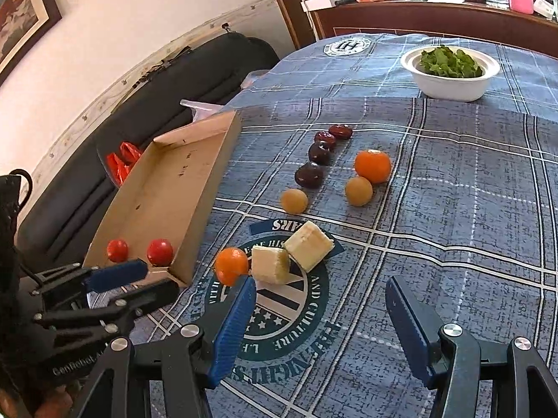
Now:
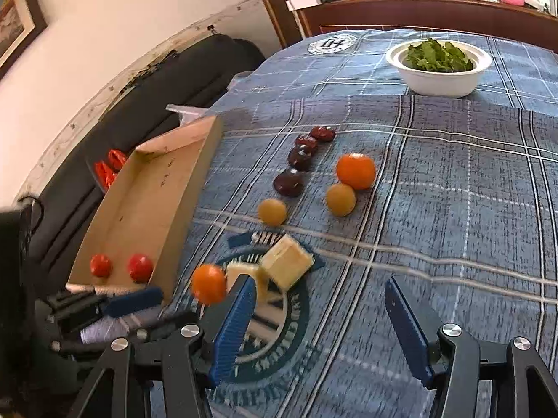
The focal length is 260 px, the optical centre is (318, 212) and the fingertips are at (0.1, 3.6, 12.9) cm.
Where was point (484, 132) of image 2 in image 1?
[491, 134]
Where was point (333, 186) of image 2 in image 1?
[351, 179]
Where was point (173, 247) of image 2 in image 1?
[194, 233]
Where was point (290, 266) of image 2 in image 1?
[312, 250]
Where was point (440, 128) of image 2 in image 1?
[450, 130]
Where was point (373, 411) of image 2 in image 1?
[387, 385]
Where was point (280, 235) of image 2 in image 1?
[301, 222]
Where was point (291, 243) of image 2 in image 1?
[313, 228]
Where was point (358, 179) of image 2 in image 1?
[374, 173]
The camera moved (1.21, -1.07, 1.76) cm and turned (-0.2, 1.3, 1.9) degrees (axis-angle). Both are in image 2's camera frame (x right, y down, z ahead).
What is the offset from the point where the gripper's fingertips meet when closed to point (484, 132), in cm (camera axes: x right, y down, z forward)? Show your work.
Match in image 1: (491, 134)
Lens distortion: too large to triangulate
Estimated depth ≈ 23.9 cm
Right of the camera ≈ 18.7 cm
Down from the camera ≈ -9.1 cm
From the fingertips = (right, down, depth) - fingertips = (18.7, -9.1, 23.9) - (0.1, 3.6, 12.9) = (18.6, -12.7, 11.0) cm
Is that point where the fingertips would close? no
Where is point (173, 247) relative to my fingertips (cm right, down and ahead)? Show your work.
Match in image 1: (194, 233)
Lens distortion: too large to triangulate
Estimated depth ≈ 23.5 cm
Right of the camera ≈ -15.0 cm
Down from the camera ≈ 3.5 cm
From the fingertips = (right, down, depth) - fingertips = (-15.0, 3.5, 23.5) - (0.1, 3.6, 12.9) = (-15.1, -0.1, 10.6) cm
Is that point where the fingertips would close? no
